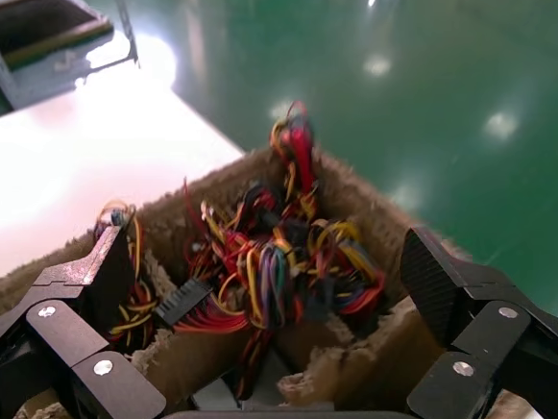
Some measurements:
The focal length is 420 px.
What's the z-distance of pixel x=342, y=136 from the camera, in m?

Its depth is about 1.816 m.

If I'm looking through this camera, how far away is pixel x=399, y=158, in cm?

173.4 cm or so.

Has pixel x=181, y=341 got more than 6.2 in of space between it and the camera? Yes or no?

yes

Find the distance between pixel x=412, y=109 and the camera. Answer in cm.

I'd say 193.5 cm.

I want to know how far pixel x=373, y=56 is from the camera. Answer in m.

About 2.229 m from the camera.

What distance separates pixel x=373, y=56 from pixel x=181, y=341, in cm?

Estimated: 220.0 cm.

